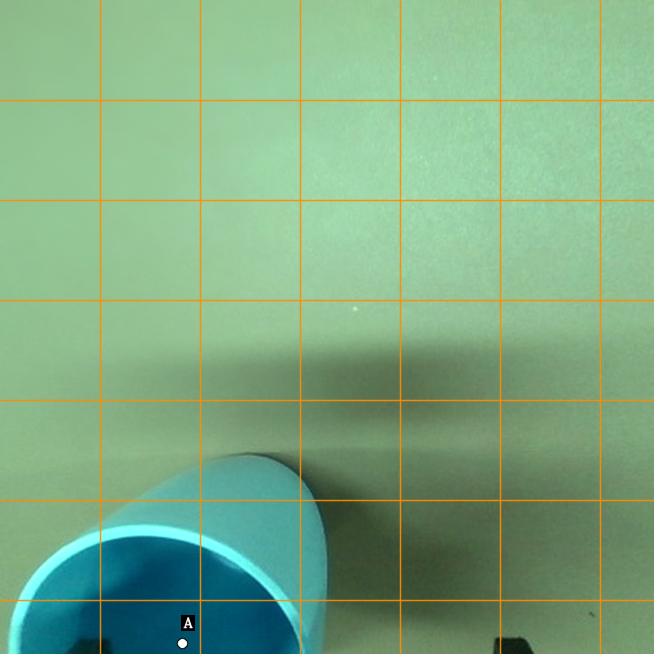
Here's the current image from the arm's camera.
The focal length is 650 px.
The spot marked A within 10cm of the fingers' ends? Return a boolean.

True

